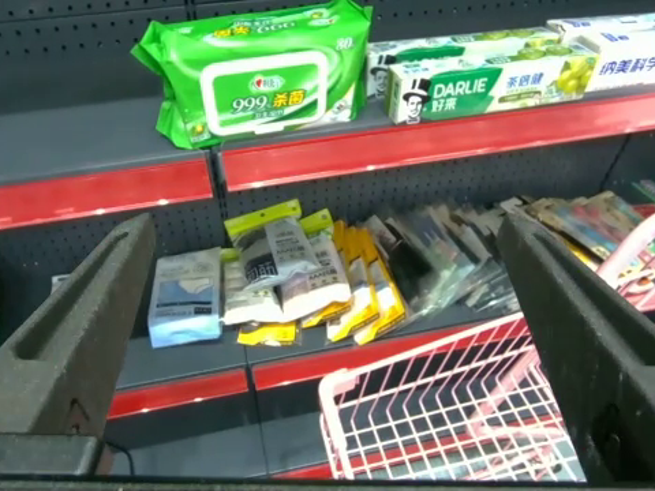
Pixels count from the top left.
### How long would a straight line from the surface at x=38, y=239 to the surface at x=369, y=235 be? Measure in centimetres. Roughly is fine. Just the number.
66

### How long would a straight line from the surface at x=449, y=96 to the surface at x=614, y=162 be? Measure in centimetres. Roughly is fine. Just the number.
86

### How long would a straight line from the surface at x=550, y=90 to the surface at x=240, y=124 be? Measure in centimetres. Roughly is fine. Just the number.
36

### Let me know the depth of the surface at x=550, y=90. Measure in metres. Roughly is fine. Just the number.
0.53

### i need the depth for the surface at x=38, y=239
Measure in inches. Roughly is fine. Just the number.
33

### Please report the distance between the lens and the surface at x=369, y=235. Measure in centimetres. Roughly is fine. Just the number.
95

